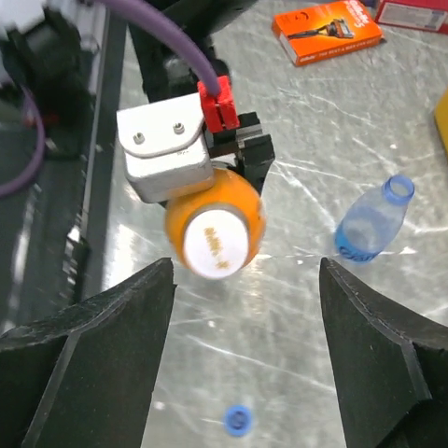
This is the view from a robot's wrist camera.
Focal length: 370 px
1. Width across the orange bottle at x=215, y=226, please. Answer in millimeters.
The orange bottle at x=215, y=226: about 57mm.
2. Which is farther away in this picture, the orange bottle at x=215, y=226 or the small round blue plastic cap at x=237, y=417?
Looks like the small round blue plastic cap.
